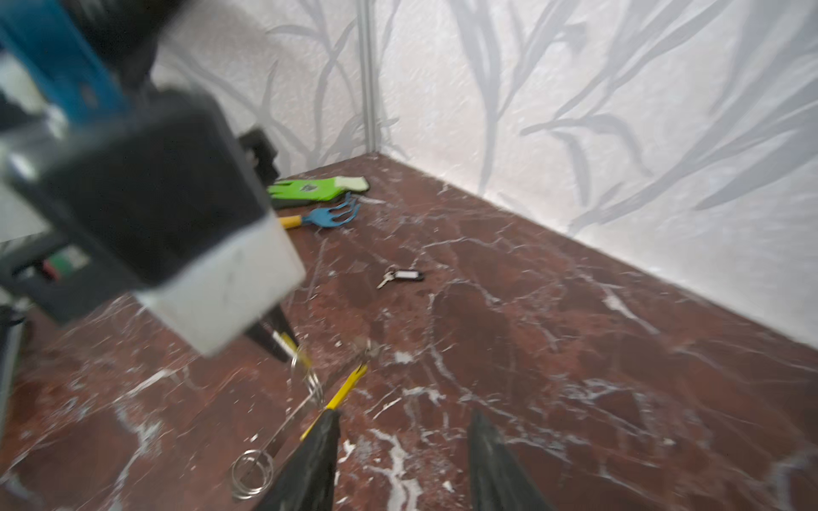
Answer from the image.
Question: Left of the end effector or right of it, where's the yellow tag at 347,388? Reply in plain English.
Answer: The yellow tag at 347,388 is positioned to the gripper's left.

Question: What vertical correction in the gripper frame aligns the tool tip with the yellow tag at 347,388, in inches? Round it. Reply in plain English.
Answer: In the gripper's own frame, the vertical correction needed to align with the yellow tag at 347,388 is 6 in down.

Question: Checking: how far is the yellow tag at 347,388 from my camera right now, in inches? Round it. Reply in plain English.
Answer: The yellow tag at 347,388 has a depth from the camera of 11 in.

